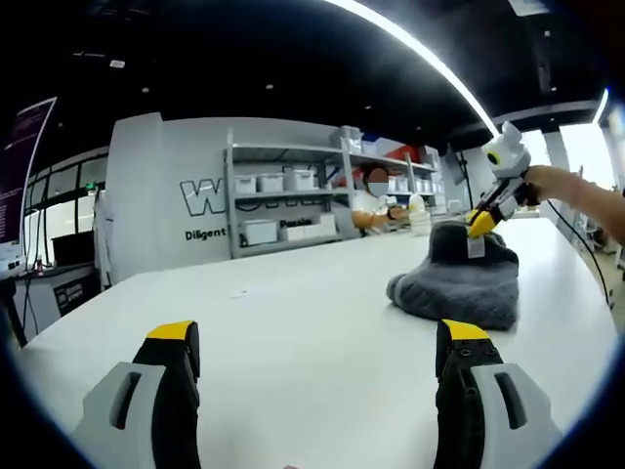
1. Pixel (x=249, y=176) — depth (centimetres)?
Roughly 218.5cm from the viewpoint.
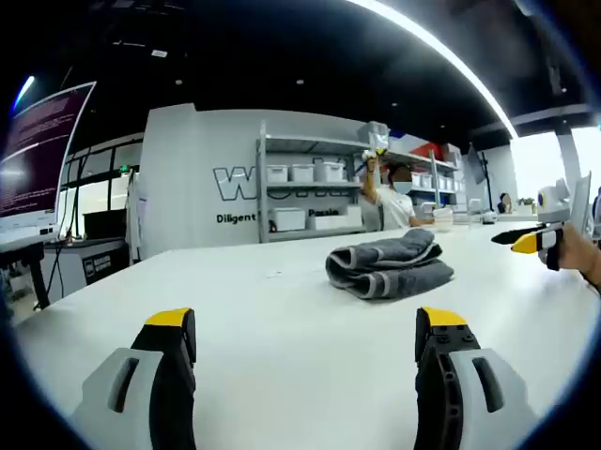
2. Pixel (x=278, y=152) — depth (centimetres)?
Roughly 274.0cm from the viewpoint.
